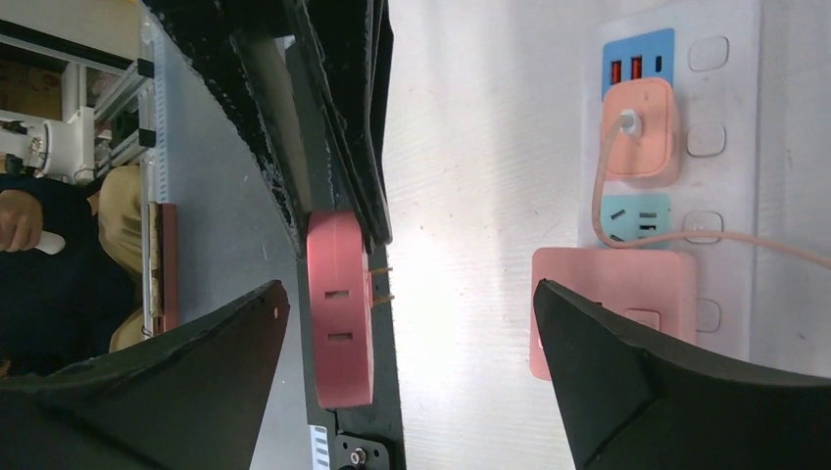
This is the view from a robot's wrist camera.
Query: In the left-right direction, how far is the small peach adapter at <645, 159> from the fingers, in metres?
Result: 0.097m to the right, approximately.
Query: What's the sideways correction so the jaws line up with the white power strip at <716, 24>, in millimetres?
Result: 140mm to the right, more or less.
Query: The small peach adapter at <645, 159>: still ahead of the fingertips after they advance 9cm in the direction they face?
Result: no
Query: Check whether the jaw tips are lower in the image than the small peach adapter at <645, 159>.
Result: Yes.
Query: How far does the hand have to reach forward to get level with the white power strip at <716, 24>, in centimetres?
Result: The white power strip at <716, 24>: 11.8cm.
